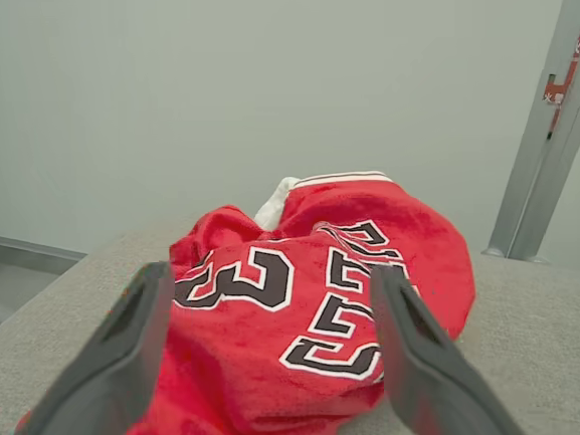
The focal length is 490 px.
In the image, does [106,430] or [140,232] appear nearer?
[106,430]

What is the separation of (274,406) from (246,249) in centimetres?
9.1

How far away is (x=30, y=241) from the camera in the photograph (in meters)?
0.979

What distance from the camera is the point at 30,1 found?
0.788 m

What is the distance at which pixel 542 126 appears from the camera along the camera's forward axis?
0.707m

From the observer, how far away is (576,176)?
28.27 inches

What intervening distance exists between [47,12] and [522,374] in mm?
842

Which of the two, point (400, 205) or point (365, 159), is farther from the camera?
point (365, 159)

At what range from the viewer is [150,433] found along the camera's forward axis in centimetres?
20.2

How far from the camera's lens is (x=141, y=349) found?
7.9cm

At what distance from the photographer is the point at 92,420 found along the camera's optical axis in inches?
2.61

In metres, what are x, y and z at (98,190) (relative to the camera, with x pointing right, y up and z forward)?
(-0.359, 0.051, 0.899)

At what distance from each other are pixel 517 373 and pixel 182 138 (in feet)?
2.134

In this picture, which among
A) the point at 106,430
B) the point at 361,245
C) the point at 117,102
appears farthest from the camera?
the point at 117,102

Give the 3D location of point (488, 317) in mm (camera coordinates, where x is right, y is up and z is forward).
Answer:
(145, -74, 366)

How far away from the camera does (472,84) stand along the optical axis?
70.5 cm

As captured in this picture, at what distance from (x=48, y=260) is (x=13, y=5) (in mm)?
482

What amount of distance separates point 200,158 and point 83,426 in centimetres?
78.6

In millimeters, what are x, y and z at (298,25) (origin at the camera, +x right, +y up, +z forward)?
(10, 273, 723)

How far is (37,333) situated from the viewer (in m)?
0.327

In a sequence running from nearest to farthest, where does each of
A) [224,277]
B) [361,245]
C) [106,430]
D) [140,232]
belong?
1. [106,430]
2. [224,277]
3. [361,245]
4. [140,232]

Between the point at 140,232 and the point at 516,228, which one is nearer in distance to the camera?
the point at 140,232

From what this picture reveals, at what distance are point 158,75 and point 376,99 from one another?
34.6 centimetres
